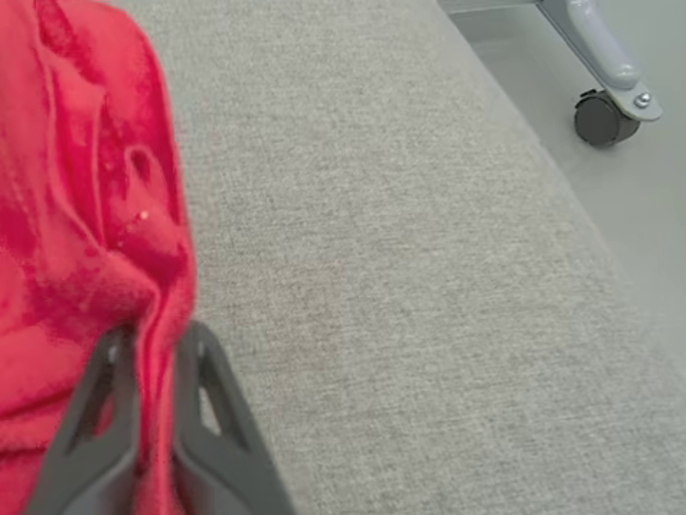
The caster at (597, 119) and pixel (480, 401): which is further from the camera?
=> the caster at (597, 119)
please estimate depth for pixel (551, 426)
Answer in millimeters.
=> approximately 214 millimeters
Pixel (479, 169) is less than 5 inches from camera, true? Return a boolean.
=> false
